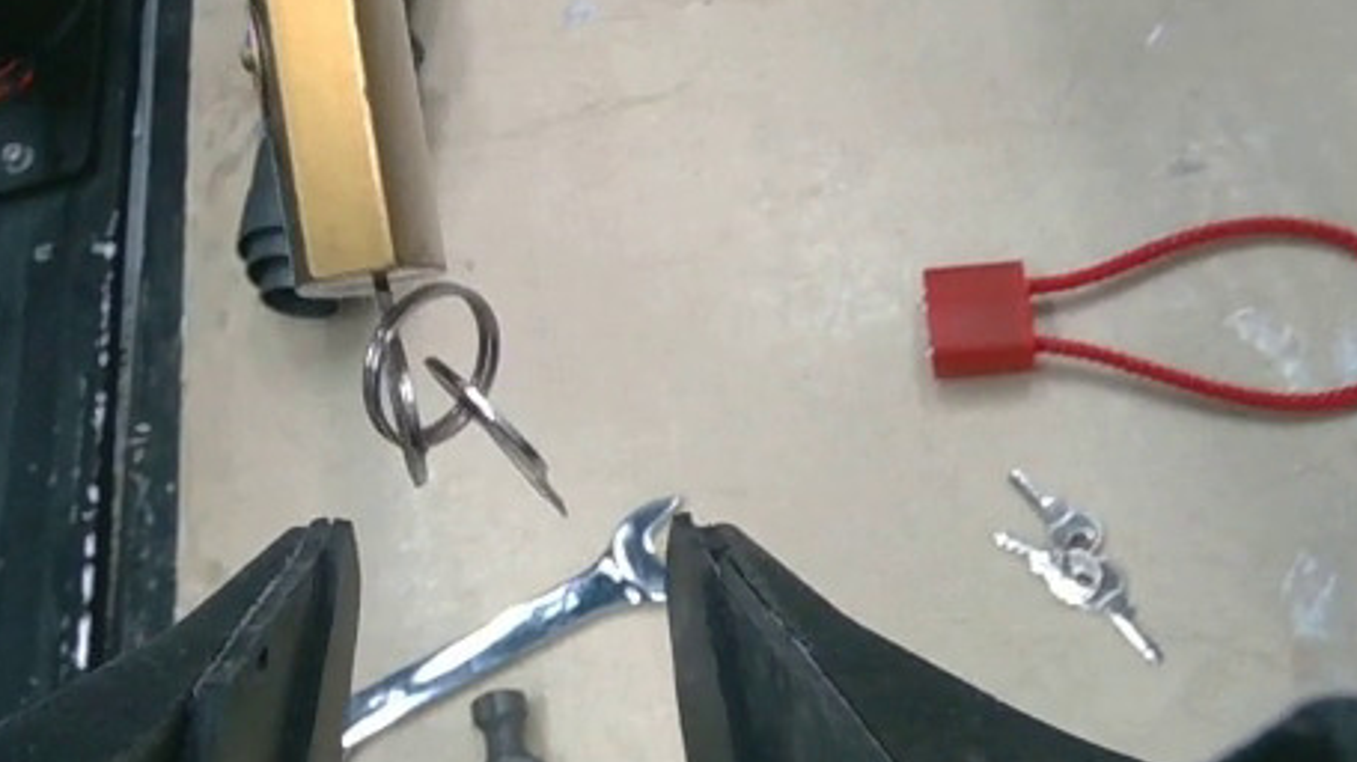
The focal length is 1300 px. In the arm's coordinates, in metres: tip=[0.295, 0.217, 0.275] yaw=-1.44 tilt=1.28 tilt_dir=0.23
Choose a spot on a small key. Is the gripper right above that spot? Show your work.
Small key: pixel (1072, 534)
Spot straight below the gripper: (806, 756)
Offset right in the picture ~ 0.082 m
Offset up in the picture ~ 0.059 m
Picture right, in the arm's axes = (cos(yaw), sin(yaw)) = (cos(-1.44), sin(-1.44)) = (0.130, -0.991)
Picture up, in the arm's axes = (-sin(yaw), cos(yaw)) = (0.991, 0.130)
Move = offset right * picture right + offset up * picture up = 0.082 * (0.130, -0.991) + 0.059 * (0.991, 0.130) = (0.069, -0.074) m
Goal = tip + move = (0.295, 0.217) + (0.069, -0.074) = (0.364, 0.143) m
Distance to move = sqrt(0.069**2 + (-0.074)**2) = 0.101 m
Lined up (within 0.02 m)? 0.101 >= 0.02, so no
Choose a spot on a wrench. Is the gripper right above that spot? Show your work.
Wrench: pixel (617, 581)
Spot straight below the gripper: (806, 756)
Offset right in the picture ~ -0.055 m
Offset up in the picture ~ 0.056 m
Picture right, in the arm's axes = (cos(yaw), sin(yaw)) = (cos(-1.44), sin(-1.44)) = (0.130, -0.991)
Picture up, in the arm's axes = (-sin(yaw), cos(yaw)) = (0.991, 0.130)
Move = offset right * picture right + offset up * picture up = -0.055 * (0.130, -0.991) + 0.056 * (0.991, 0.130) = (0.048, 0.062) m
Goal = tip + move = (0.295, 0.217) + (0.048, 0.062) = (0.343, 0.279) m
Distance to move = sqrt(0.048**2 + 0.062**2) = 0.078 m
Lined up (within 0.02 m)? 0.078 >= 0.02, so no
